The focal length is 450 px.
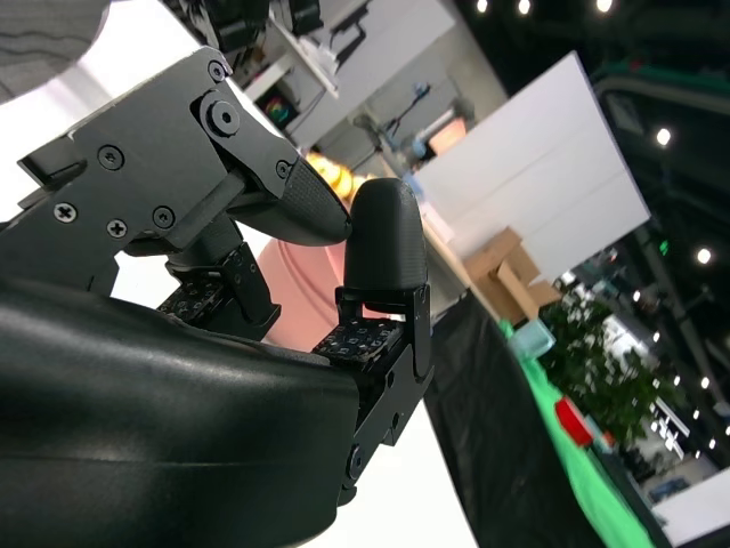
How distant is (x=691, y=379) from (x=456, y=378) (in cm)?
449.1

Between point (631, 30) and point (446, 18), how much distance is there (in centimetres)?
161.9

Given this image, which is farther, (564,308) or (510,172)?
(564,308)

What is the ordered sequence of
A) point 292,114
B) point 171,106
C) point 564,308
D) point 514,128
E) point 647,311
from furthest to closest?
point 647,311
point 564,308
point 292,114
point 514,128
point 171,106

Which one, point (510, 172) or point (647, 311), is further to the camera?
point (647, 311)

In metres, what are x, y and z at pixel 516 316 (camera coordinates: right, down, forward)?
(0.712, 0.191, 2.166)

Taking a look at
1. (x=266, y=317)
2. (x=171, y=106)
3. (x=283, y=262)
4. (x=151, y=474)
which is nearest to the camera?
(x=151, y=474)

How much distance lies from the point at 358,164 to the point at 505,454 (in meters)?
1.536

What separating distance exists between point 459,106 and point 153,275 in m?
2.422

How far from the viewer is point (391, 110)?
367.5 centimetres

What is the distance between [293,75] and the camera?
267.8 centimetres

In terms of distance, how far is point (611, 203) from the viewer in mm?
2336

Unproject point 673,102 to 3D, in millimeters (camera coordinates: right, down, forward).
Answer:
(2167, -1240, 3153)

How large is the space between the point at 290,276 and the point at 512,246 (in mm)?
2028

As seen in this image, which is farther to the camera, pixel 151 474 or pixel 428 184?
pixel 428 184

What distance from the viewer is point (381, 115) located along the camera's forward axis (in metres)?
3.677

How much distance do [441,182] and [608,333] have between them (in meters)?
2.409

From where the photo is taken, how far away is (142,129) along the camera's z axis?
76 mm

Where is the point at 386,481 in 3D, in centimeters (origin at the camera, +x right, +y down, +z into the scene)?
(1.5, 17.5, 38.4)

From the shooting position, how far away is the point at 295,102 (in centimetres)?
267.4

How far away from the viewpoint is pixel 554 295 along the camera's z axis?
2.302 meters

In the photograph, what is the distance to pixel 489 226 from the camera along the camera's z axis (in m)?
2.315

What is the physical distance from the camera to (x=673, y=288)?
429.5 centimetres
